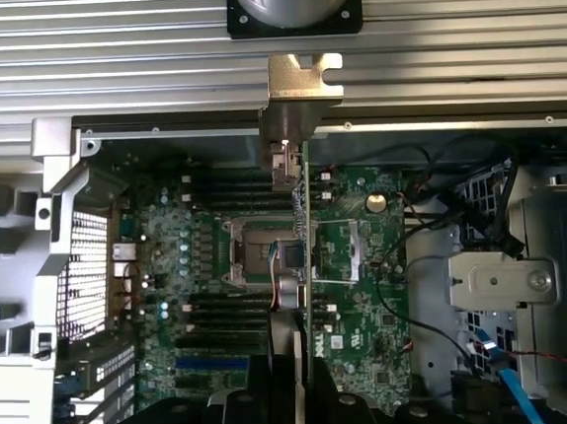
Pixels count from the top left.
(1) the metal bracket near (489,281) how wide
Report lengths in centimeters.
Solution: 4.6cm or so.
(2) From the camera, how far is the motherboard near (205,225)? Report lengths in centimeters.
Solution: Roughly 42.1cm from the viewpoint.
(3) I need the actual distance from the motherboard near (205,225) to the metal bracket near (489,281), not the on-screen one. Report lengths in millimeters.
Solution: I get 270mm.
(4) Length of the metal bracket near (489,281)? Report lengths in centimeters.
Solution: Approximately 8.4cm.
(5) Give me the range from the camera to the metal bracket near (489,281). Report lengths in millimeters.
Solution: About 320mm from the camera.
